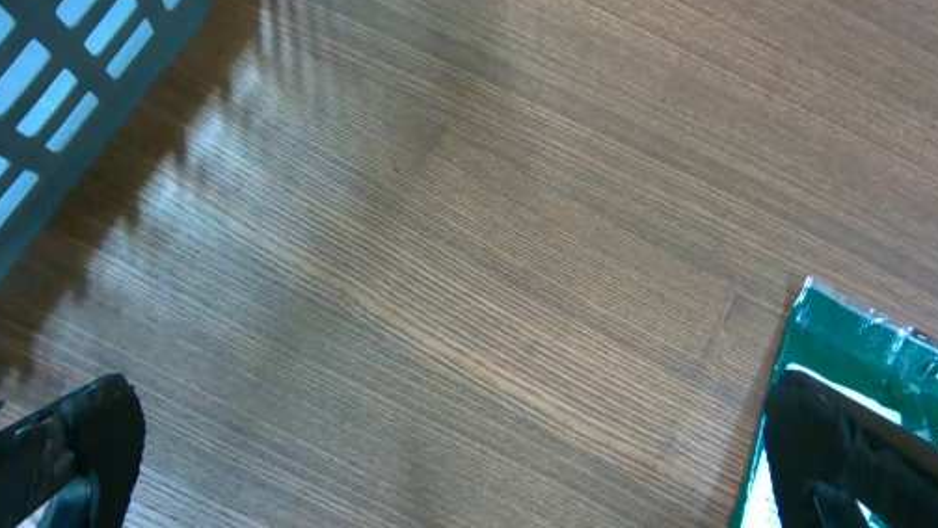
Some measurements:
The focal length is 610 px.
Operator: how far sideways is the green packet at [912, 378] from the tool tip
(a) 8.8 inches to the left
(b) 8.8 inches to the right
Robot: b
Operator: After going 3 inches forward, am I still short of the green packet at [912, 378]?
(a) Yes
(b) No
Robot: a
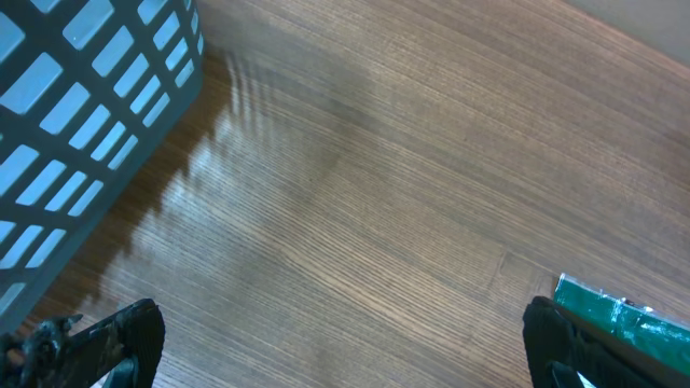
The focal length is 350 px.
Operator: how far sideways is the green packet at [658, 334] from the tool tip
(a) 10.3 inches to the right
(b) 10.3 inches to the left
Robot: a
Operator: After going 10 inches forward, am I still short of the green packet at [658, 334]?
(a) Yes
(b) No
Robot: b
